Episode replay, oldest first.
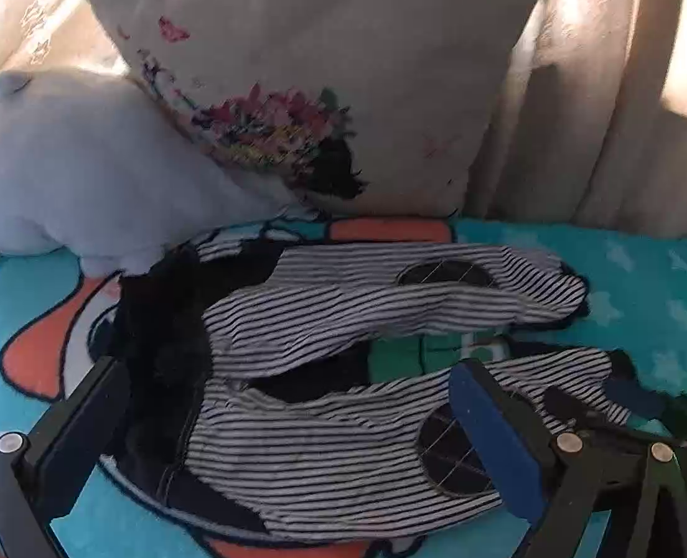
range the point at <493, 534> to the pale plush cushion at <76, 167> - 449 millimetres
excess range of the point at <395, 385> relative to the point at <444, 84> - 46 millimetres
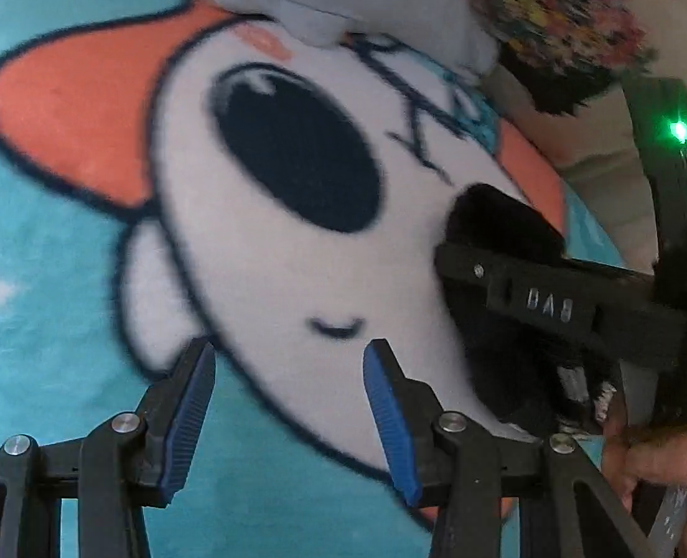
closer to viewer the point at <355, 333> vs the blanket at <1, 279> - the blanket at <1, 279>
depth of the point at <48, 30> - 110 millimetres
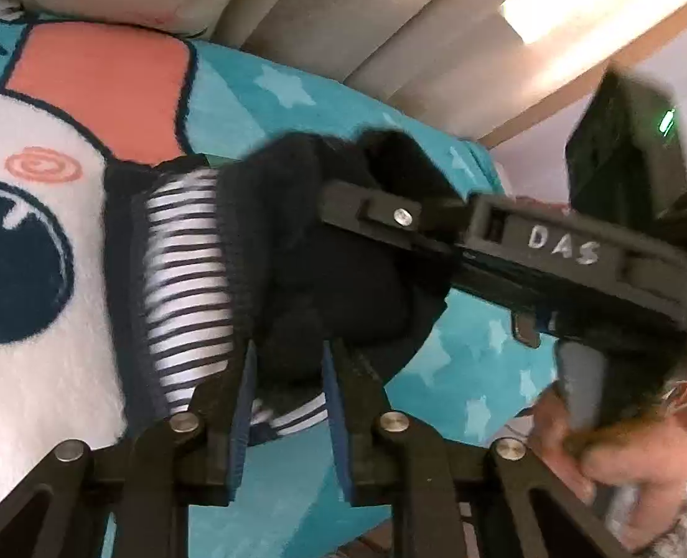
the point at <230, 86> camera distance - 259 millimetres
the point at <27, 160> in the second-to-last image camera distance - 101 millimetres
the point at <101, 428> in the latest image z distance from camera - 141 millimetres
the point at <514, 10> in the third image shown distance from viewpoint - 337 millimetres
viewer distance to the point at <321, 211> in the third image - 120 millimetres
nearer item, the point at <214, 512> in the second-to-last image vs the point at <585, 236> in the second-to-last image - the point at <214, 512> in the second-to-last image
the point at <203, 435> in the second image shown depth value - 122 millimetres
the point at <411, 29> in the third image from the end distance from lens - 206 millimetres
